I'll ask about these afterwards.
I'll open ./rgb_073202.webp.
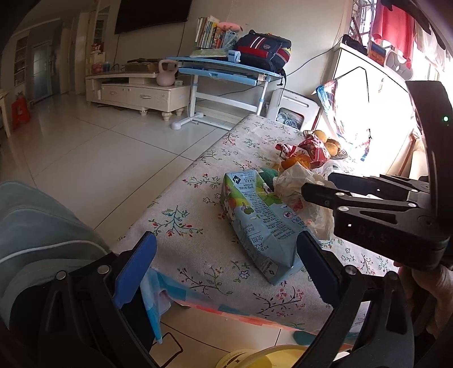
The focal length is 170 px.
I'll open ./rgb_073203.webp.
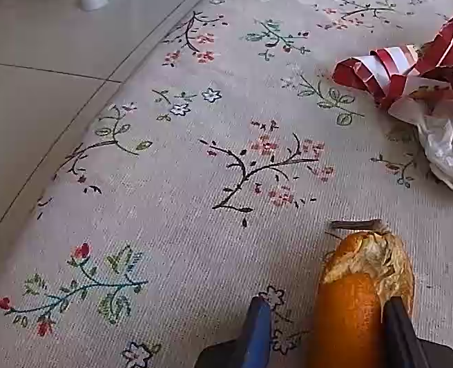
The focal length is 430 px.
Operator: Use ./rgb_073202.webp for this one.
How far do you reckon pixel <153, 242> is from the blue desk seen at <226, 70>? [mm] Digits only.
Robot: 1142
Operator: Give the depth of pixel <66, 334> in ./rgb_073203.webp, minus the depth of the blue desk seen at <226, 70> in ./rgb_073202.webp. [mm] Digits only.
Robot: -832
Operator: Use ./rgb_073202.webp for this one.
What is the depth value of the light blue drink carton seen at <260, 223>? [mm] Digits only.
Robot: 154
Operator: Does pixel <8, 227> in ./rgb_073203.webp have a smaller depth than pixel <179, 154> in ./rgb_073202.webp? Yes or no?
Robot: yes
